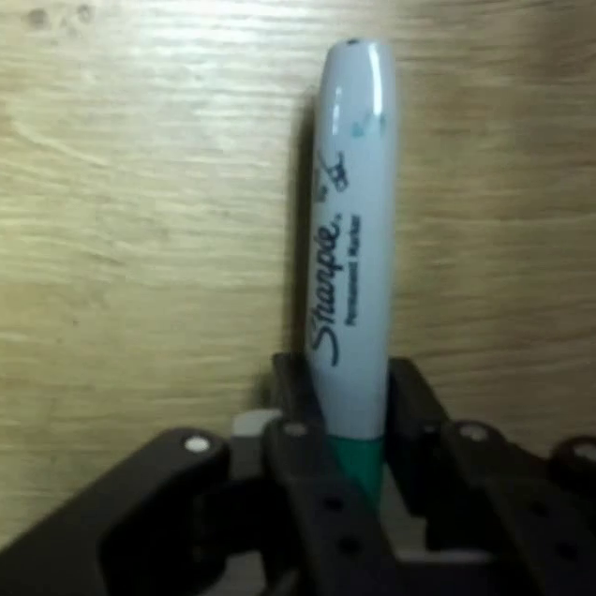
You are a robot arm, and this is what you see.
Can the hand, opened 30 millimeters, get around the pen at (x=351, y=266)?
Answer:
Yep.
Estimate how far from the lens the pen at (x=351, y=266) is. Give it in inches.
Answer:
5.8 inches.
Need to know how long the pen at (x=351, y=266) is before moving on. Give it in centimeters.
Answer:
8.6 centimeters.
